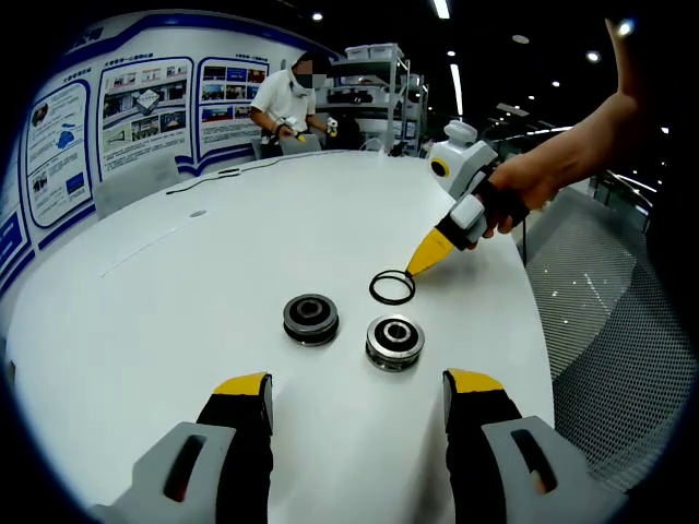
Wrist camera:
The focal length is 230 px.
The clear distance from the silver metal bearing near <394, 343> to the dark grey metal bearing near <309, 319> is 2.3 cm.
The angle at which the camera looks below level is 32°.
